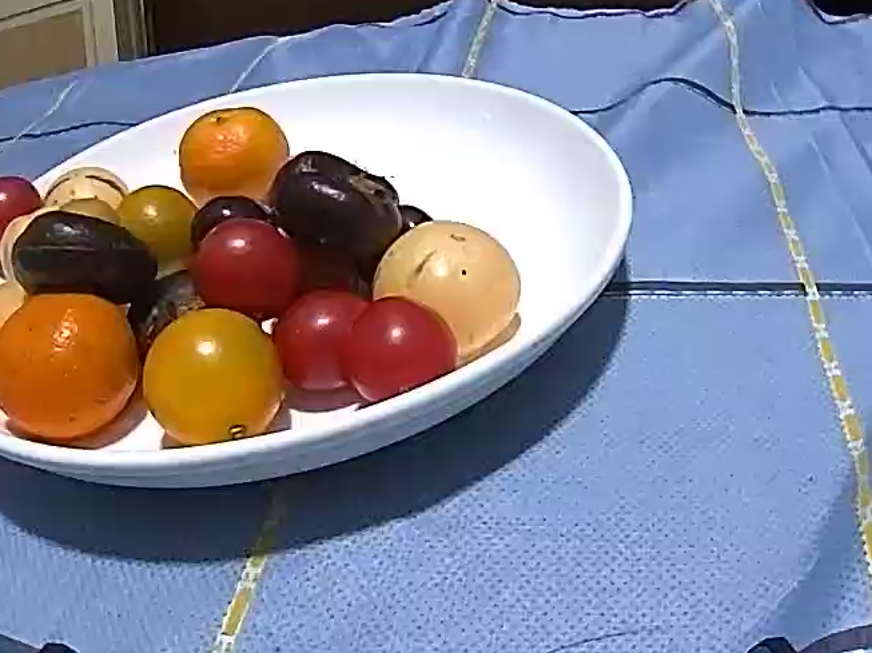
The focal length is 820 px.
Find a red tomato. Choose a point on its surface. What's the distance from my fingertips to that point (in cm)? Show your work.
Where the fingertips would meet: at (426, 648), depth: about 12.9 cm
Red tomato: at (402, 346), depth: about 20.4 cm
Ahead = object depth - fingertip depth = 20.4 - 12.9 = 7.5 cm
Right of the fingertips: about -0.5 cm
Down from the fingertips: about -5.5 cm
Distance = sqrt(ahead^2 + right^2 + down^2) = sqrt(7.5^2 + (-0.5)^2 + (-5.5)^2) = 9.3 cm
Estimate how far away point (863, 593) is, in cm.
15.3
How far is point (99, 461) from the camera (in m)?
0.19
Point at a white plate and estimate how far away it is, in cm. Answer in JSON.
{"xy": [498, 159], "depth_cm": 32.2}
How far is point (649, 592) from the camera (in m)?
0.19
